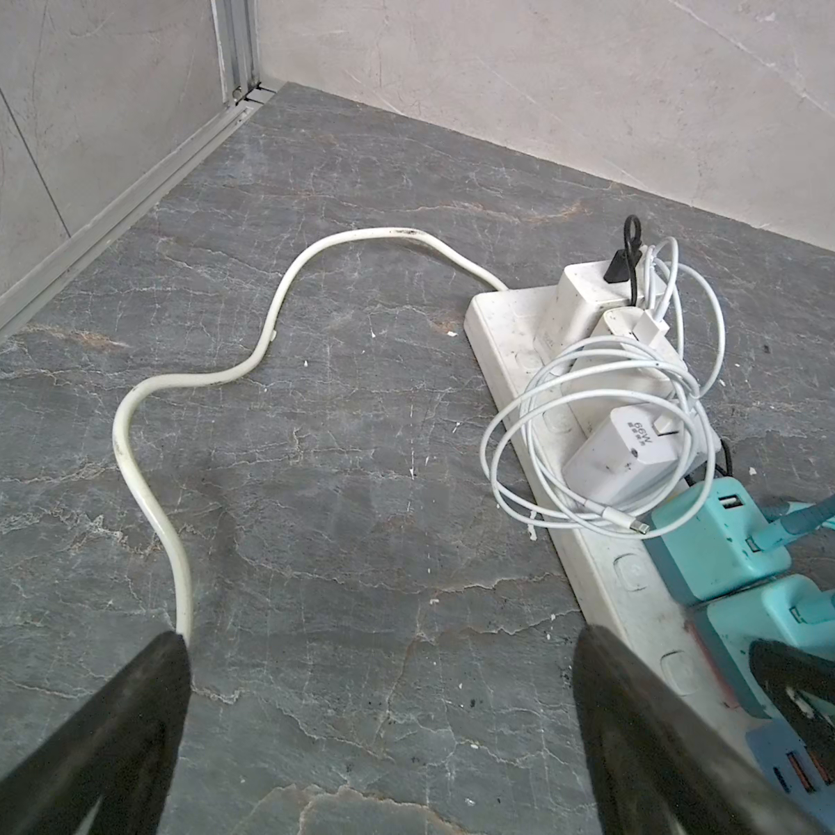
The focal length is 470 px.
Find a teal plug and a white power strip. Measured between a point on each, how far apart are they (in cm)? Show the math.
Teal plug: at (705, 561), depth ~ 20.4 cm
White power strip: at (627, 601), depth ~ 22.3 cm
Gap in the image plane ~ 3.4 cm
Depth gap = 22.3 - 20.4 = 1.9 cm
Straight-line distance = sqrt(gap in the image plane**2 + depth gap**2) = sqrt(3.4**2 + 1.9**2) = 3.9 cm
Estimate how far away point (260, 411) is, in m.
0.292
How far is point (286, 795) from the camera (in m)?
0.194
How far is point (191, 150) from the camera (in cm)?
45.7
